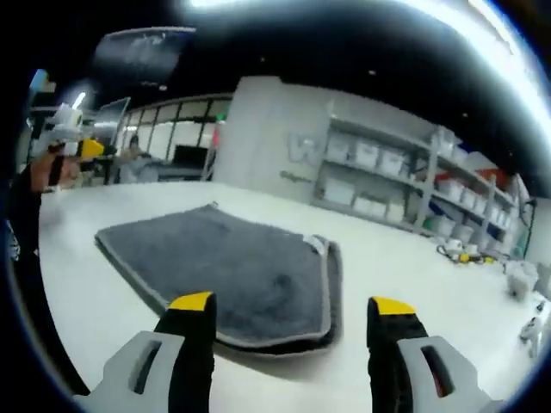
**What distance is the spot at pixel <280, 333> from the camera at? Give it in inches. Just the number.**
5.3

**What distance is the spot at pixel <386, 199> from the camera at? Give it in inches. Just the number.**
100.7

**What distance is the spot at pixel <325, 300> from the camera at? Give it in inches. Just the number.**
7.6

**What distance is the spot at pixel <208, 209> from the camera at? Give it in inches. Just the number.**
17.8

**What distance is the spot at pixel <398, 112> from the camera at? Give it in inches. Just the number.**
89.9

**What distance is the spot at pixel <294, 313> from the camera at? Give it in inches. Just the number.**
6.4

